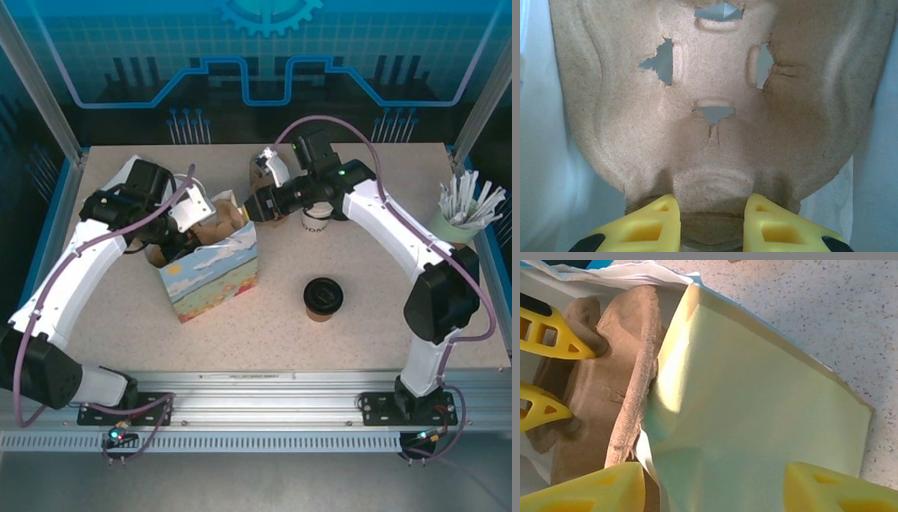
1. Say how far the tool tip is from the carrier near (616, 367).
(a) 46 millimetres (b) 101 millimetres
b
